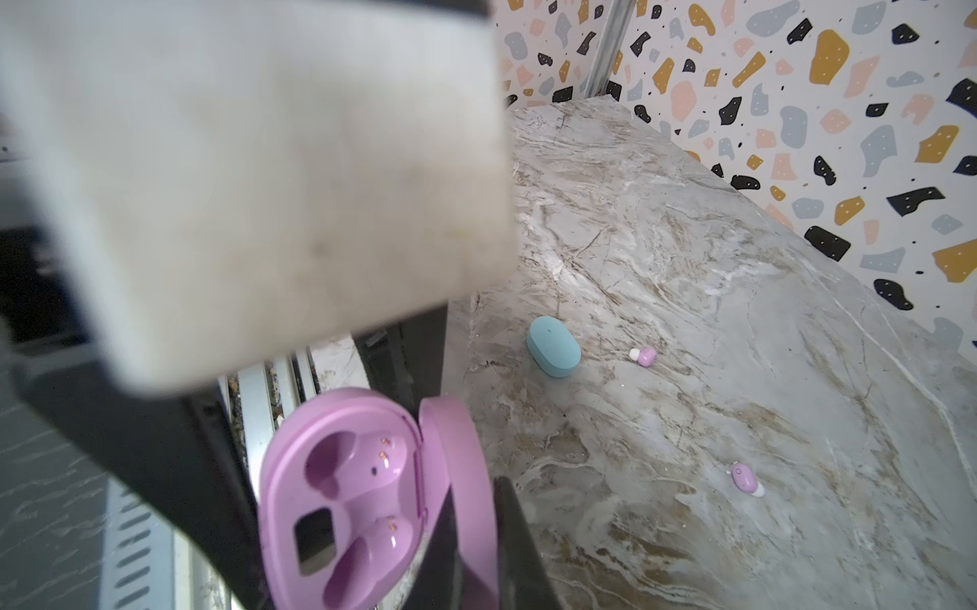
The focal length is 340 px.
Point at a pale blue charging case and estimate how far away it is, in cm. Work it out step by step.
Position in the image: (554, 348)
Opposite edges: (534, 321), (571, 371)
Span in the image = √((571 − 534)² + (371 − 321)²) = 62 px
Physical span ≈ 5.8 cm
Distance from the camera = focal length × physical span ÷ span in the image = 340 × 5.8 ÷ 62 = 31.8 cm
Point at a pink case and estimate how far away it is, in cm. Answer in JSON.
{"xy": [351, 458], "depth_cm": 9.3}
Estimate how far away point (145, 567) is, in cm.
22.4
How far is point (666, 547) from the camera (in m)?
0.268
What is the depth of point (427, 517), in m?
0.100
